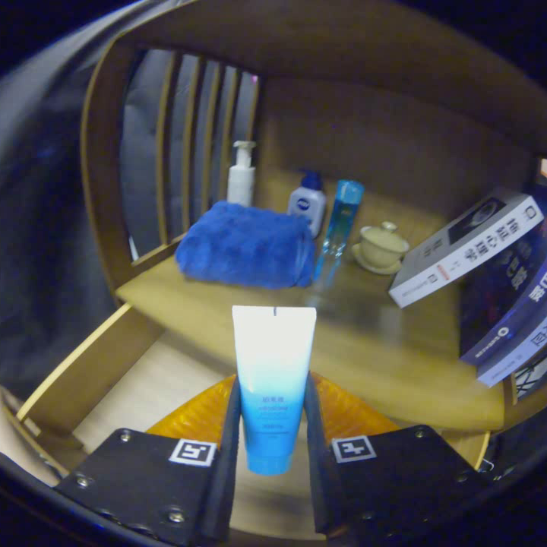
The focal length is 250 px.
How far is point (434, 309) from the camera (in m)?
0.314
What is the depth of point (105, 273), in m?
0.251
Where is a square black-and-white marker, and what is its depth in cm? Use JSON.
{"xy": [350, 449], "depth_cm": 6.0}
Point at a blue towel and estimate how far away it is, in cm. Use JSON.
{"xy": [246, 245], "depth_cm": 27.5}
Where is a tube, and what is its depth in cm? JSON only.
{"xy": [273, 329], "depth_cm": 11.3}
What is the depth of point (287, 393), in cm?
11.6
